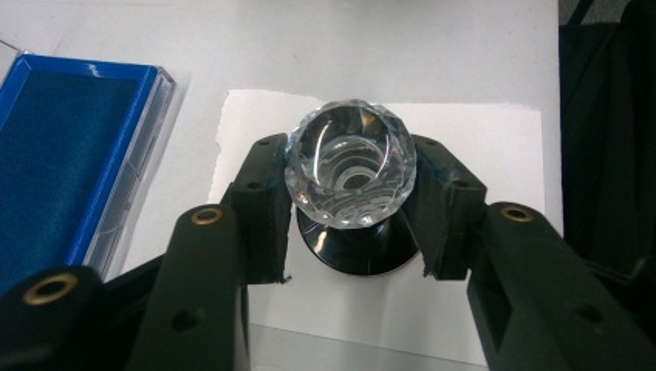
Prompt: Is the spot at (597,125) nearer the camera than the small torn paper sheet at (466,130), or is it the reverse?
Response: The small torn paper sheet at (466,130) is closer.

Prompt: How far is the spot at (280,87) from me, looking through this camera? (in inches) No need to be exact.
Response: Maybe 7 in.

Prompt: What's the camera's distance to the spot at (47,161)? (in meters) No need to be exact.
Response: Close to 0.16 m.

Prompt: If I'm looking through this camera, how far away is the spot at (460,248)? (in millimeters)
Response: 84 mm from the camera.

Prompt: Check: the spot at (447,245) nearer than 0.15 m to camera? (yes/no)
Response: yes

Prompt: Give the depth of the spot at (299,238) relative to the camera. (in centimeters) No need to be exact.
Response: 14 cm or so.

